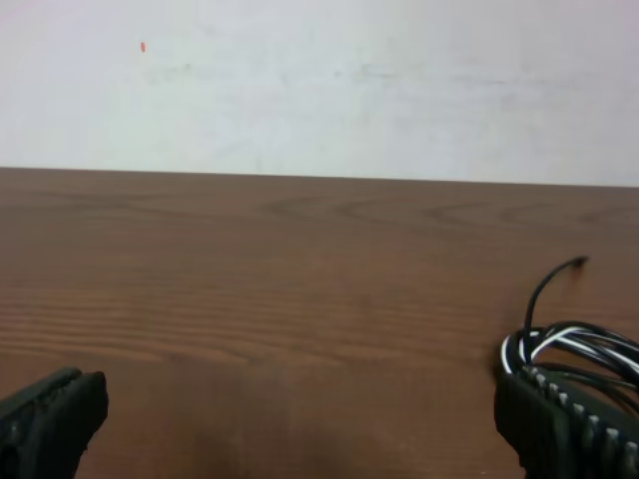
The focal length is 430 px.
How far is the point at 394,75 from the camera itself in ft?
1.81

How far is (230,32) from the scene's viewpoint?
51.9 centimetres

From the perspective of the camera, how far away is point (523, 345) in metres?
0.32

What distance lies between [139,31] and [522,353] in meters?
0.53

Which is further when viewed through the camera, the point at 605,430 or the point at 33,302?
the point at 33,302

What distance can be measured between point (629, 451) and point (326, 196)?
20.12 inches

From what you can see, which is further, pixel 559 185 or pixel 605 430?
pixel 559 185

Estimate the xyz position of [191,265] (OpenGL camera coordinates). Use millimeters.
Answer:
(-126, -25, -418)

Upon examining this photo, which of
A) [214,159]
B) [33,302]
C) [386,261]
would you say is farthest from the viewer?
[214,159]

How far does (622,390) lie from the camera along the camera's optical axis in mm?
317

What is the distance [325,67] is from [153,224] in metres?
0.28

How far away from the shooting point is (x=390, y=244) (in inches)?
18.65

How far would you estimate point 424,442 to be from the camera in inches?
10.71

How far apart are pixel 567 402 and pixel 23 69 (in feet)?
2.18

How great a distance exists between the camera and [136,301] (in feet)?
1.21

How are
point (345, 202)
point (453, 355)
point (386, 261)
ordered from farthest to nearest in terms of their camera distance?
1. point (345, 202)
2. point (386, 261)
3. point (453, 355)

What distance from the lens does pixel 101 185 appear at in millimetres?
560

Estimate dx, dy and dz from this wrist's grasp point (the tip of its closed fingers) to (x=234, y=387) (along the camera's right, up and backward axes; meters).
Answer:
(-0.054, -0.069, -0.203)

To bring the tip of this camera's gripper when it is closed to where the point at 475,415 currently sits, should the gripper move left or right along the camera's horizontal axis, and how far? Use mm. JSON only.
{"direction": "right", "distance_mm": 109}

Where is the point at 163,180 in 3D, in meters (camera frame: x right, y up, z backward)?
(-0.213, 0.081, -0.582)

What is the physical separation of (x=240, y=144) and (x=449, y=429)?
0.44 meters

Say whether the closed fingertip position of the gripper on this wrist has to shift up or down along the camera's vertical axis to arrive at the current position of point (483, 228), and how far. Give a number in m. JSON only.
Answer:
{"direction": "up", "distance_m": 0.047}

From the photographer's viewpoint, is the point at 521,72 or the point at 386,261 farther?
the point at 521,72

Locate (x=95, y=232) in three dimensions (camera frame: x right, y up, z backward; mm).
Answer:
(-245, 8, -462)

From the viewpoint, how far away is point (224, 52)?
52.9cm

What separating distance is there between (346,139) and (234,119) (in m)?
0.15

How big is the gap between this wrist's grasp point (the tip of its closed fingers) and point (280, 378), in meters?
0.22
